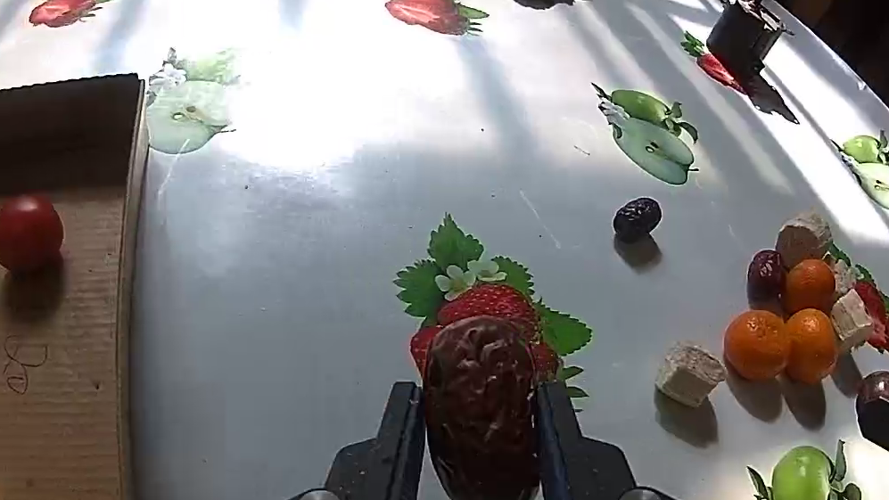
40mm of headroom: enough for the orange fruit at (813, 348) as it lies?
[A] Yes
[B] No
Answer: [A] Yes
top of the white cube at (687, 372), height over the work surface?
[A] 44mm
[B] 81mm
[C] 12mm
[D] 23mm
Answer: [D] 23mm
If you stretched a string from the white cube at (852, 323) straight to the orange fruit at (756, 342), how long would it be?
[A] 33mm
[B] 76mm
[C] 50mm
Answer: [B] 76mm
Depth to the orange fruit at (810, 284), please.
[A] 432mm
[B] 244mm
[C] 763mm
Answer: [B] 244mm
